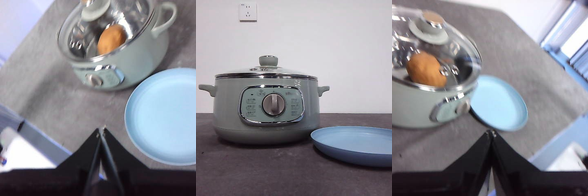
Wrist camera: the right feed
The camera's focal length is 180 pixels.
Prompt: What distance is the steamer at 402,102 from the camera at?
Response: 29.9 cm.

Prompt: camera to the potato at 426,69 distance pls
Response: 36.5 cm.

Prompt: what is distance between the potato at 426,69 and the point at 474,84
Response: 9.8 cm.

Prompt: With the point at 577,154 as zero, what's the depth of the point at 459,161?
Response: -48.6 cm.

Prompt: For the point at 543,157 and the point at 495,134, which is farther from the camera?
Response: The point at 543,157.

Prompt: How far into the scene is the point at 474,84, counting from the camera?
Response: 36.5 cm.

